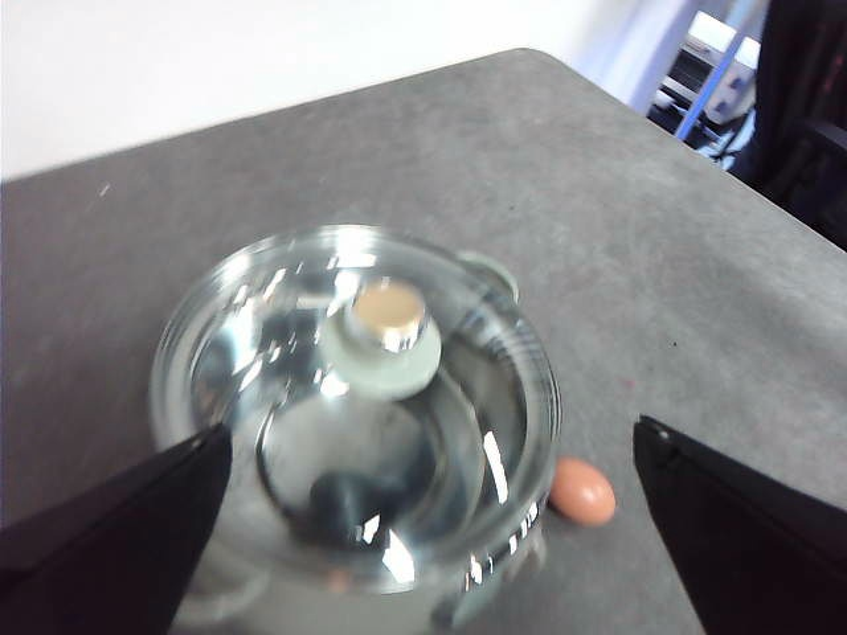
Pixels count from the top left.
(1) If you pan a magnifier downward starting at the photo's top edge, which of the lid or the egg at <580, 495> does it pass over first?
Solution: the lid
(2) Reading this photo right to left, which comes first, the lid or the egg at <580, 495>?
Solution: the egg
(3) If this photo were rotated 180 degrees, would the egg at <580, 495> end up right of centre?
Solution: no
